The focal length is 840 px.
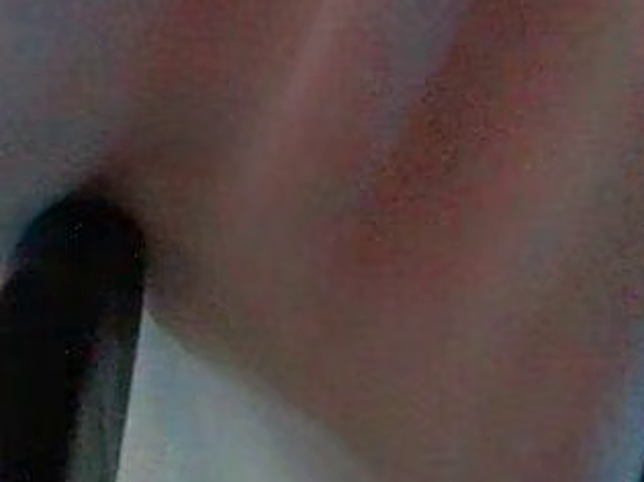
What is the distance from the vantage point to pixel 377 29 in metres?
0.06

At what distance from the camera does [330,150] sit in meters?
0.07

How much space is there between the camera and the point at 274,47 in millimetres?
70

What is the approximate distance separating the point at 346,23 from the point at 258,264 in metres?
0.03

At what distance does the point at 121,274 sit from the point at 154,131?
0.047 ft

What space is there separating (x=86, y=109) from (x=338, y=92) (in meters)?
0.02

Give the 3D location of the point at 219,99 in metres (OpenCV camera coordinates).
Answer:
(-0.009, -0.013, 0.074)

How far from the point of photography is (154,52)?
71mm

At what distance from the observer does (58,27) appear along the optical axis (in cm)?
6.8

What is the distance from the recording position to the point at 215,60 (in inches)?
2.81

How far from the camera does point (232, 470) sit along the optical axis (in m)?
0.11

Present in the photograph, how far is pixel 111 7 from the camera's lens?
6.7cm

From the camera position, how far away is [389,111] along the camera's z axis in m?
0.07

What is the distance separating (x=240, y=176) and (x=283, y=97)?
0.01 meters

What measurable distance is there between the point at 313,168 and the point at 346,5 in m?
0.02

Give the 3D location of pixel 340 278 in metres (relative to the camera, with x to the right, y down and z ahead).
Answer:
(0.002, 0.003, 0.078)

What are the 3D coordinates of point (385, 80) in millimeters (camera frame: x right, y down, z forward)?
(5, -13, 66)
